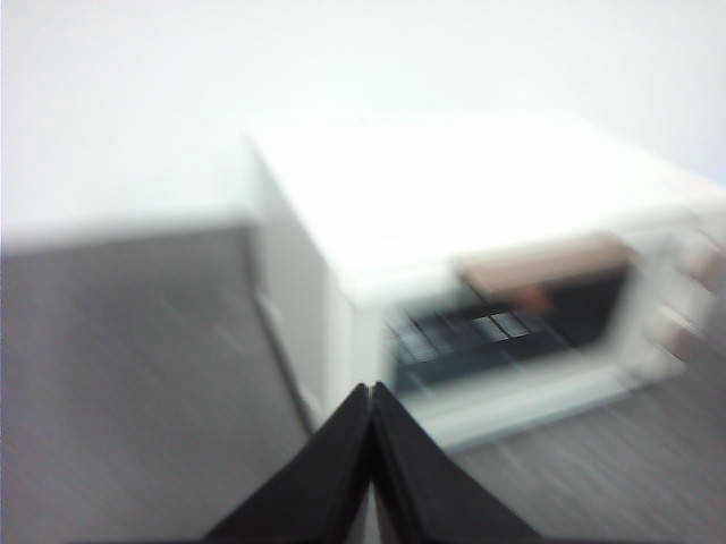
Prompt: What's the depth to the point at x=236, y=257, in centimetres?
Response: 67.5 centimetres.

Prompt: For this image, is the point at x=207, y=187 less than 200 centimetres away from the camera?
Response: Yep.

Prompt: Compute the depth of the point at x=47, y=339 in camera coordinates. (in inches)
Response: 20.3 inches.

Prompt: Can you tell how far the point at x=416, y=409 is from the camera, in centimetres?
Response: 39.6 centimetres.

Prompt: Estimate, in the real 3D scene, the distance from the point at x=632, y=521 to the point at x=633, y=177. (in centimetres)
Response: 28.0 centimetres.

